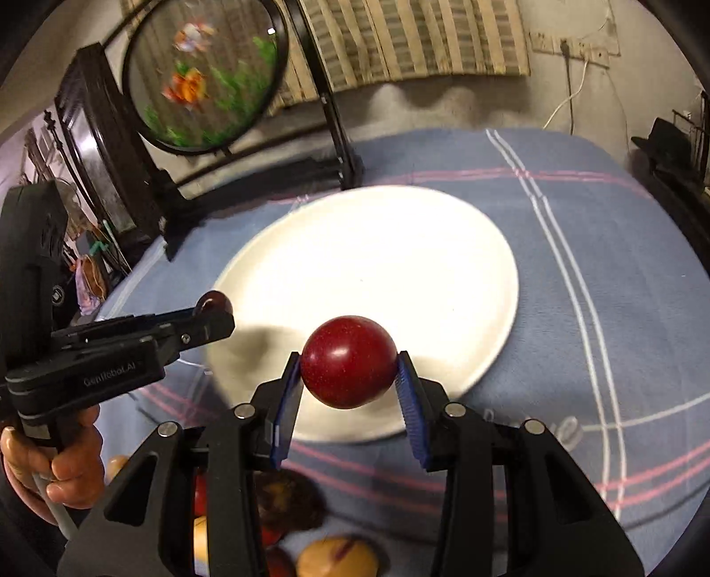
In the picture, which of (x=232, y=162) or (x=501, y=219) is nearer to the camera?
(x=501, y=219)

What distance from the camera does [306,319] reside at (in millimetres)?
222

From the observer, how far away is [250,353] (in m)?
0.205

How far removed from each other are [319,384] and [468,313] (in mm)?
117

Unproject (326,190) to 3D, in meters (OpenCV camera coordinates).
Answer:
(-0.038, -0.149, 0.389)

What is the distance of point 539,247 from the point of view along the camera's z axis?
191 mm

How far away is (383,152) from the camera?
0.410 meters

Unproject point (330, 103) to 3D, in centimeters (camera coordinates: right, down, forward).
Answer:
(-2.6, -22.5, 27.3)

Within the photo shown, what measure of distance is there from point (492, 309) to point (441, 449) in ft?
0.389

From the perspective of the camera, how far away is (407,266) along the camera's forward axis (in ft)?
0.752

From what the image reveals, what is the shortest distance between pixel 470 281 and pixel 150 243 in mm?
1636

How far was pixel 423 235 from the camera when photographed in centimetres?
23.9

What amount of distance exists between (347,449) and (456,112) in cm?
98.5

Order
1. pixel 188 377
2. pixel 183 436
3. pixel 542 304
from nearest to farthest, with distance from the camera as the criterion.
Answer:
pixel 183 436 → pixel 542 304 → pixel 188 377

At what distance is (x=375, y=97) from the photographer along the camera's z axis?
2.507ft

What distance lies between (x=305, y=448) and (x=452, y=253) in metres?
0.184

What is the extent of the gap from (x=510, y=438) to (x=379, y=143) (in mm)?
492

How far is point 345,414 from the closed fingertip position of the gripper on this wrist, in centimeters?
4.3

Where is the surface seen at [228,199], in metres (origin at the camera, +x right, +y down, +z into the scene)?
(-0.201, -0.147, 0.398)

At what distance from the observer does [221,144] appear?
1.085 ft

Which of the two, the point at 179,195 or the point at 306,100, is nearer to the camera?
the point at 179,195

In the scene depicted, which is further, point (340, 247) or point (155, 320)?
point (340, 247)

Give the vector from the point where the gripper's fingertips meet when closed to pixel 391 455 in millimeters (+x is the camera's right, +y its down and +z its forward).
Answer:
(21, 58, 5)

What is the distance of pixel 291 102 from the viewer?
0.701 metres

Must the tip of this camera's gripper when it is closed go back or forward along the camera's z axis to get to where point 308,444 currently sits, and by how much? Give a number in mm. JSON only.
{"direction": "forward", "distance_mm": 23}

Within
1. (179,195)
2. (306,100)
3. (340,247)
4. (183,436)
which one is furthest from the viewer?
(306,100)

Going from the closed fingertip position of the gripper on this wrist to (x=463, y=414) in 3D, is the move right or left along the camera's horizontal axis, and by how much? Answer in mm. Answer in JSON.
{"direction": "right", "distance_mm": 32}
